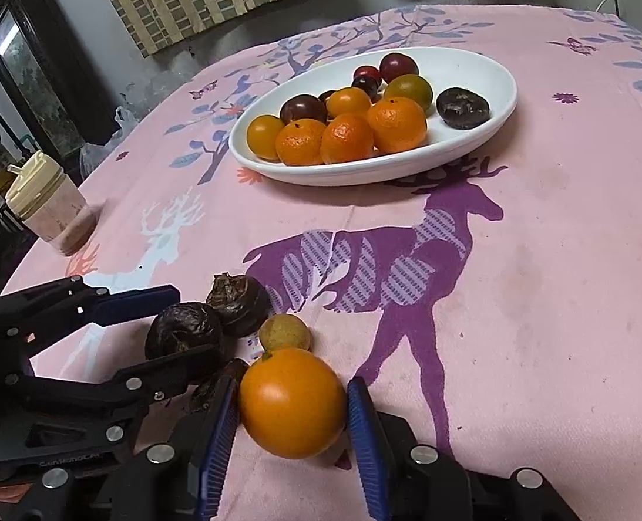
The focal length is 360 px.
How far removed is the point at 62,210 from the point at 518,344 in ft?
1.459

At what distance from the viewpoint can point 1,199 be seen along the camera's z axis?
213.6 cm

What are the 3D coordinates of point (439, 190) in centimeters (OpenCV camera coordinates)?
(7.6, -4.6, 22.2)

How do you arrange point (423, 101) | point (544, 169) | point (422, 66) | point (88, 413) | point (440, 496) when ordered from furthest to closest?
point (422, 66), point (423, 101), point (544, 169), point (88, 413), point (440, 496)

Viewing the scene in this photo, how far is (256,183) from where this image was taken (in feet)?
0.970

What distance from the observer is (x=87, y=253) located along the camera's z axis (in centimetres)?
33.4

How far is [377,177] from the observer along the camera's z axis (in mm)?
222

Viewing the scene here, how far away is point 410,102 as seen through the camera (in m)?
0.233

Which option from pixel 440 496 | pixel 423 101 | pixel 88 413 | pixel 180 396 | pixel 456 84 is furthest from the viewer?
pixel 456 84

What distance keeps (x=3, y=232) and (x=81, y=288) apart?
3693 mm

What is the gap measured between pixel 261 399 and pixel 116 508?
60mm

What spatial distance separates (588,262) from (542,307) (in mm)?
41

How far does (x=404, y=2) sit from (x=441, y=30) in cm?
60.0

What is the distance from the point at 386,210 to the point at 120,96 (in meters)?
1.749

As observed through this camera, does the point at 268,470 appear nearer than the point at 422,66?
Yes

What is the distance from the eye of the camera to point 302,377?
4.21 inches

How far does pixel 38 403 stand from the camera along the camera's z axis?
0.360 feet

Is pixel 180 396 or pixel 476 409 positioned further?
pixel 180 396

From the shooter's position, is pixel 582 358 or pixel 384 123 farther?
pixel 384 123

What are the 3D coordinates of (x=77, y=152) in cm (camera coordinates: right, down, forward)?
(-121.4, -58.4, 147.6)

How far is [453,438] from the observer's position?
12.5cm

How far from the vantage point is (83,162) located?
44.25 inches

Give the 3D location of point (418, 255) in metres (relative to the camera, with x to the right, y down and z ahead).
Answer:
(0.053, -0.003, 0.192)
